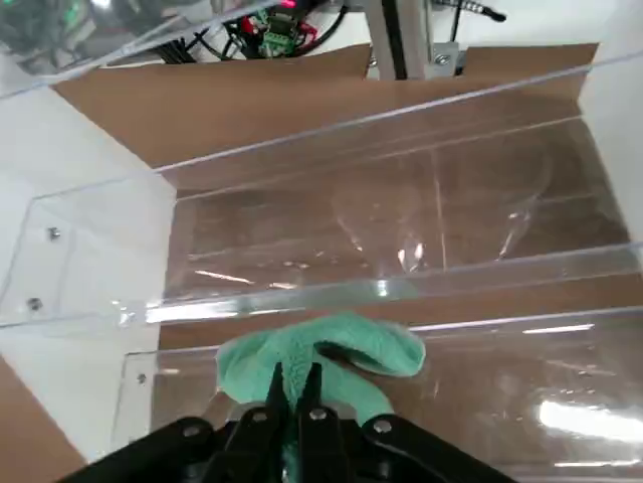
Please report the distance between the lens and the surface at (18, 92). Answer: The surface at (18, 92) sits about 22.9 centimeters away.
Depth of the surface at (486, 123) minus depth of the surface at (514, 261)? Answer: Around 4.6 centimeters deeper.
Need depth of the surface at (166, 350) from the camera. Answer: 31.3 centimeters.
